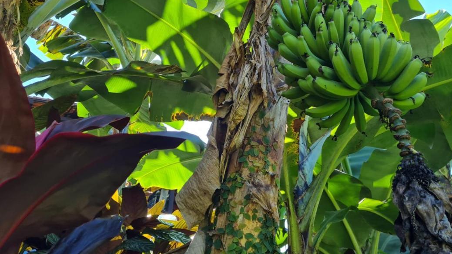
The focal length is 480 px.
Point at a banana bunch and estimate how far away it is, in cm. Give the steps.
Position in the image: (339, 57)
Opposite edges: (274, 4), (410, 109)
Apparent span = √((410 - 274)² + (109 - 4)²) = 172 px
Actual span ≈ 54.3 cm
Depth = focal length × actual span / apparent span = 480 × 54.3 / 172 = 151.5 cm
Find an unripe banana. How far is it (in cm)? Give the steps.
Position in the image: (371, 56)
Opposite edges: (370, 80), (373, 33)
Apparent span = √((373 - 370)² + (80 - 33)²) = 47 px
Actual span ≈ 14.0 cm
Depth = focal length × actual span / apparent span = 480 × 14.0 / 47 = 143.0 cm
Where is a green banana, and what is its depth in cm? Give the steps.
Position in the image: (332, 88)
Opposite edges: (312, 83), (356, 94)
Apparent span = √((356 - 312)² + (94 - 83)²) = 45 px
Actual span ≈ 13.4 cm
Depth = focal length × actual span / apparent span = 480 × 13.4 / 45 = 142.9 cm
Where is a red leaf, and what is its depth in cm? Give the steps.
Position in the image: (82, 126)
Opposite edges: (36, 138), (128, 117)
Apparent span = √((128 - 36)² + (138 - 117)²) = 94 px
Actual span ≈ 25.3 cm
Depth = focal length × actual span / apparent span = 480 × 25.3 / 94 = 129.2 cm
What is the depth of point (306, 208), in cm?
207.2
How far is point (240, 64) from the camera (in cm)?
169.1
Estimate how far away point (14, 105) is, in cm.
113.3
